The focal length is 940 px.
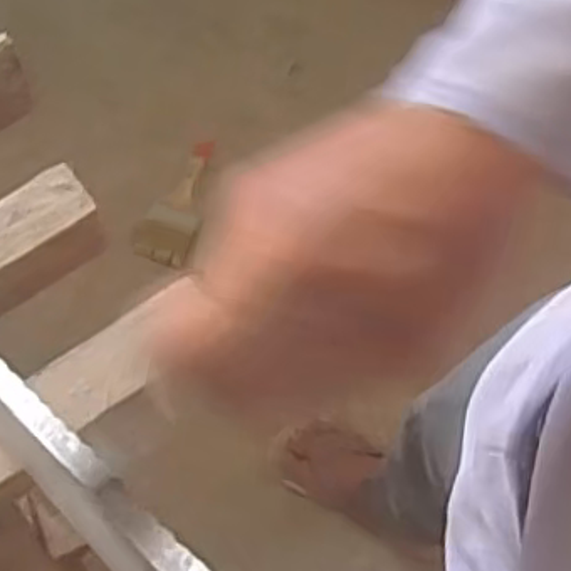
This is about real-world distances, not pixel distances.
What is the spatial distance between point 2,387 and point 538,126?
7.62 inches

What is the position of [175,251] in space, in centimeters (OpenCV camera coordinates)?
(-15.8, -4.9, 134.7)

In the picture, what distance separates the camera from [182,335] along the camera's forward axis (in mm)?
268

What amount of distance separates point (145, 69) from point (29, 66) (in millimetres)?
176

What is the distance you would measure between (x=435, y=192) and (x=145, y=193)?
3.593 feet

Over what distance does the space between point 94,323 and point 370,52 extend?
2.099 feet

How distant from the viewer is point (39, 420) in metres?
0.303

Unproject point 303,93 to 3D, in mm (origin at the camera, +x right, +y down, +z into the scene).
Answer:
(28, -308, 1506)

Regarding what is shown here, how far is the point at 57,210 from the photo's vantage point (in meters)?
0.473

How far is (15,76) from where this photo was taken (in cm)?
51.1

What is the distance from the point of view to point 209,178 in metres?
1.370

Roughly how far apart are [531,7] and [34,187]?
27.1 centimetres

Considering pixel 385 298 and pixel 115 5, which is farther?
pixel 115 5

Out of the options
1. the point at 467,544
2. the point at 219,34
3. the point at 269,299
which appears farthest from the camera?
the point at 219,34

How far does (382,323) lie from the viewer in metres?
0.272

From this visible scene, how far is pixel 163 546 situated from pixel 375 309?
0.087 m

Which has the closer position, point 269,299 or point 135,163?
point 269,299

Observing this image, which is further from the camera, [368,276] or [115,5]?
[115,5]

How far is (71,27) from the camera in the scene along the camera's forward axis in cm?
137.5

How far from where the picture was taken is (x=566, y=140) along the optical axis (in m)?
0.290

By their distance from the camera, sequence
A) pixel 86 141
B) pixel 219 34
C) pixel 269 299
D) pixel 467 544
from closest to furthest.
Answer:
1. pixel 269 299
2. pixel 467 544
3. pixel 86 141
4. pixel 219 34

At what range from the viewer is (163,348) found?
27.0 cm

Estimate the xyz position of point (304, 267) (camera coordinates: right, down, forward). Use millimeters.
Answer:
(5, -5, 269)
